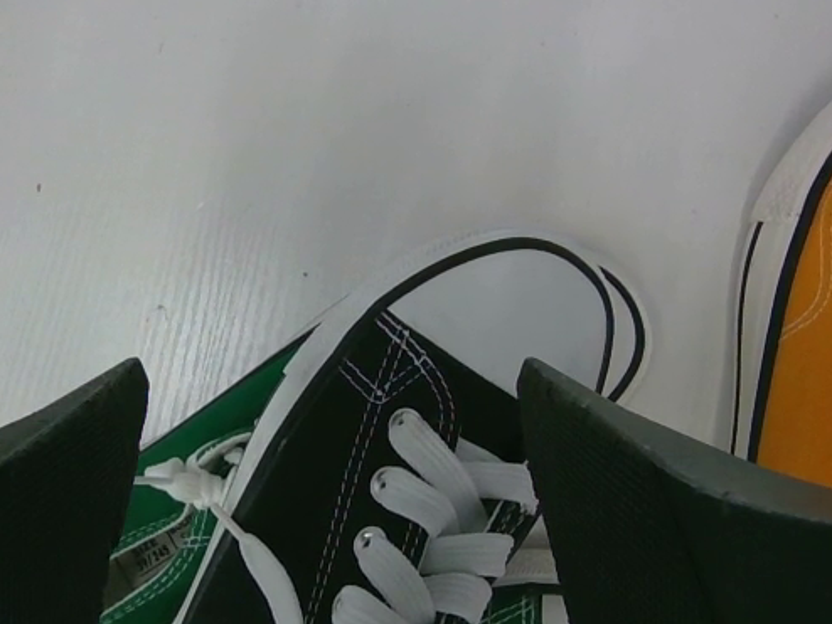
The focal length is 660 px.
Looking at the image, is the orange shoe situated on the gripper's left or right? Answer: right
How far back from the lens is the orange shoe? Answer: 22.2 cm
